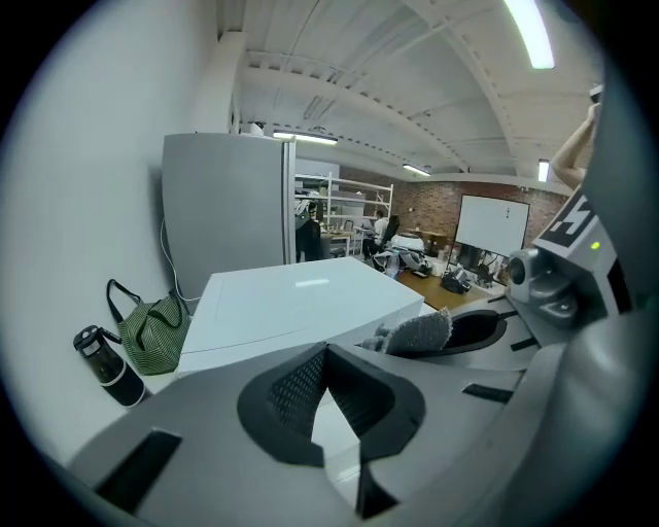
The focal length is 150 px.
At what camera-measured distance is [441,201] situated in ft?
13.29

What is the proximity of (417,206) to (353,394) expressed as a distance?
5.68 metres

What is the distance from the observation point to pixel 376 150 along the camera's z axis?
3.38 m

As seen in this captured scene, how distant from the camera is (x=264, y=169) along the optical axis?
0.60 meters

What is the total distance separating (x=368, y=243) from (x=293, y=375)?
146.94 inches

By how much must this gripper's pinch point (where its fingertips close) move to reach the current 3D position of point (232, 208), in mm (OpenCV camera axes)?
(-421, -270, 469)

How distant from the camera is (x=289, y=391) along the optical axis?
0.06 meters

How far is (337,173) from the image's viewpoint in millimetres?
4108

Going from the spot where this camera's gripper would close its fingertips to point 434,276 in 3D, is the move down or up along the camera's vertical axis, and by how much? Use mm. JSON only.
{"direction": "down", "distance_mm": 92}

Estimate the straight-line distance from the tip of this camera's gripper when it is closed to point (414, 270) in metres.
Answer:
1.29

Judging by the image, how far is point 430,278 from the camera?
113.6 cm

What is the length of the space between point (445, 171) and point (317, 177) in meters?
4.03

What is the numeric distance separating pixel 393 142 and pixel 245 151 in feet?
12.21

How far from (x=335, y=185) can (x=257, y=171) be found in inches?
140.25

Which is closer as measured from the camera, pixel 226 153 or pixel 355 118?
pixel 226 153

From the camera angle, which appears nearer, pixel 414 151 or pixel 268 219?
pixel 268 219

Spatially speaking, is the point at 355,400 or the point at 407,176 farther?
the point at 407,176

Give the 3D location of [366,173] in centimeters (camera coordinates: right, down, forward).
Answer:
(109.4, -260.1, 427.6)

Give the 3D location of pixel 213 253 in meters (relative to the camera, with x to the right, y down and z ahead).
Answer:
(-0.499, -0.025, 0.578)

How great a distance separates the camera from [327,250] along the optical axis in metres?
1.98

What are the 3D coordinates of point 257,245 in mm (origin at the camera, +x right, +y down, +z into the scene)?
(-333, -65, 682)

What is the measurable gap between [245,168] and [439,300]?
4.161 ft

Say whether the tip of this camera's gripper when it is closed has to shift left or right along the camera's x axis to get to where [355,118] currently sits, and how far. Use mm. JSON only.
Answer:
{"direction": "right", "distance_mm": 469}

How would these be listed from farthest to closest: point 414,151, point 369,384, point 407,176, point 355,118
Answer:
point 407,176, point 414,151, point 355,118, point 369,384

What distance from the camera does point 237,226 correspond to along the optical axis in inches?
24.05

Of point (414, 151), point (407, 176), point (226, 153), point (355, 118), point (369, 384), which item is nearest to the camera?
point (369, 384)

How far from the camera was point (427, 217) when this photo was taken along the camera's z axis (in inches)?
174.43
